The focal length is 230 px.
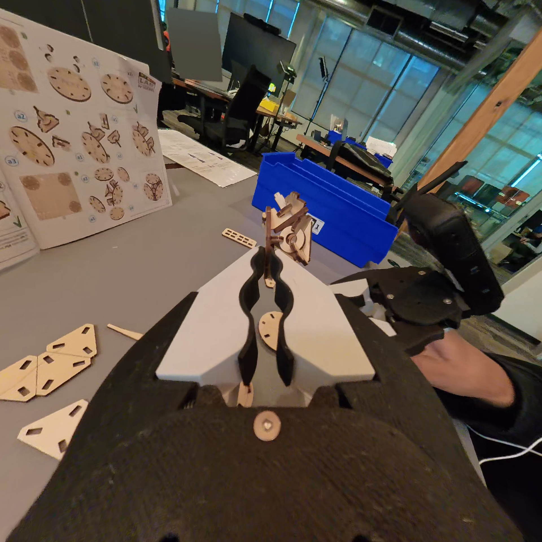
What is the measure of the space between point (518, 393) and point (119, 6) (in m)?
0.568

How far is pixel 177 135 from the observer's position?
646 millimetres

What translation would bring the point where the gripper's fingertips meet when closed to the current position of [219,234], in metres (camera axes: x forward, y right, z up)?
(0.199, -0.079, 0.042)

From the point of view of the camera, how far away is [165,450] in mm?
46

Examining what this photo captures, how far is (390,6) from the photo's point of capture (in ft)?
12.813

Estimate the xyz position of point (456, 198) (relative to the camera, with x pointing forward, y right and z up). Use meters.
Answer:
(4.551, 3.703, 1.460)

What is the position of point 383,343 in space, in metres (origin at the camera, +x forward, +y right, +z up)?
(0.073, 0.036, -0.023)

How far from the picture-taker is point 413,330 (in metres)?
0.185

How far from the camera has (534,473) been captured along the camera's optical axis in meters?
0.211

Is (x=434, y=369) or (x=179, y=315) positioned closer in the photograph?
(x=179, y=315)

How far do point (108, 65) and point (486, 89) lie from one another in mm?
6368

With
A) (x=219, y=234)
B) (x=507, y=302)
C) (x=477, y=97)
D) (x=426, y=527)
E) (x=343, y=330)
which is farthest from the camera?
(x=477, y=97)

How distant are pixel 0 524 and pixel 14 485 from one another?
0.013m

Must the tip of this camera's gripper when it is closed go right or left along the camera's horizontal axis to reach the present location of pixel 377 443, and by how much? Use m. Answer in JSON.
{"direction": "right", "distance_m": 0.022}

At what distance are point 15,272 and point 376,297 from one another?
1.060ft

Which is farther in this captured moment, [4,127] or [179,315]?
[4,127]

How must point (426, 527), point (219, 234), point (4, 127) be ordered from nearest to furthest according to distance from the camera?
point (426, 527), point (4, 127), point (219, 234)

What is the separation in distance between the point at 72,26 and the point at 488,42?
5.418 m

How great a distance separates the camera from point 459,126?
448.6cm

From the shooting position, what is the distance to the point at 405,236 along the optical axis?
380.5 cm

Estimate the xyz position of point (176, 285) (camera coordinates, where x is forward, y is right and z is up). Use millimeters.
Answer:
(243, -101, -15)

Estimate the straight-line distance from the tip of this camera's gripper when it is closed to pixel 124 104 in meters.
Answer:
0.262

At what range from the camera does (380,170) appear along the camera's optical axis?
4.699ft

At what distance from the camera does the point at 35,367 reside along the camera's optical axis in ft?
0.474

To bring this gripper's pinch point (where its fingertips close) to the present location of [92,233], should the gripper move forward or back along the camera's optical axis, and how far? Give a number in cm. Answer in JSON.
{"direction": "forward", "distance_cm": 9.5}

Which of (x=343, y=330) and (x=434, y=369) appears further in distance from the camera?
(x=434, y=369)

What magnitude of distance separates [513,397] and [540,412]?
0.066 feet
